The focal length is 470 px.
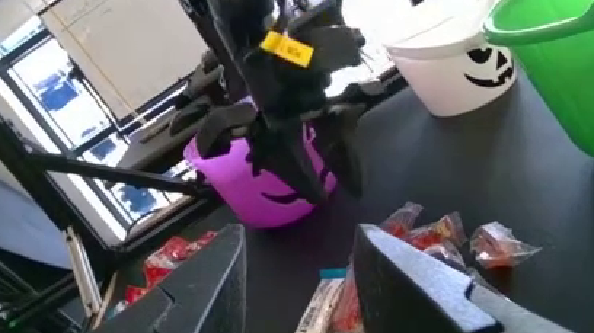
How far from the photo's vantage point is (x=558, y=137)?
1.439ft

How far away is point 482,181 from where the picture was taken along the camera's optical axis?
1.457 ft

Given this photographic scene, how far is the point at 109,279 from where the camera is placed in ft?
2.510

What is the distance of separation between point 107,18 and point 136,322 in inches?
131.79

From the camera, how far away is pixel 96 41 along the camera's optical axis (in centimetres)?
302.3

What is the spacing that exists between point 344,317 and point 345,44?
0.716 ft

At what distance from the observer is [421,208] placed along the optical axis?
17.95 inches

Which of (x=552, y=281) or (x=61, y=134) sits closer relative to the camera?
(x=552, y=281)

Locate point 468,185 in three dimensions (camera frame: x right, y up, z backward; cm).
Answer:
(15.6, -1.7, -45.0)

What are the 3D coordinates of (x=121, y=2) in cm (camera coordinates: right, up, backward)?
(-115.7, 108.3, -300.4)

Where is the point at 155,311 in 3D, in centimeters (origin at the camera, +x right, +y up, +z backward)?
(-2.0, -2.0, -6.4)

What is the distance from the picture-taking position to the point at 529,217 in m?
0.372

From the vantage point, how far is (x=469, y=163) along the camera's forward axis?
1.574ft

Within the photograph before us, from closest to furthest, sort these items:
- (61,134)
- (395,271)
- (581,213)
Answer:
1. (395,271)
2. (581,213)
3. (61,134)

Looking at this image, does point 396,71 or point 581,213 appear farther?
point 396,71

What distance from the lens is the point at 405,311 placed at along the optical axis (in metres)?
0.079

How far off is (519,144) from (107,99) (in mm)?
3113

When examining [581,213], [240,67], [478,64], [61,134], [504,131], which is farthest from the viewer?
[61,134]

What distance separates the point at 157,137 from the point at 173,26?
2.040m

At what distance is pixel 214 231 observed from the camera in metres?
0.686

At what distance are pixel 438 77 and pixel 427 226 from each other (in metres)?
0.212

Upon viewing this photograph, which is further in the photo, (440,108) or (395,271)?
(440,108)

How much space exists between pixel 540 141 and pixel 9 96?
372.8 cm
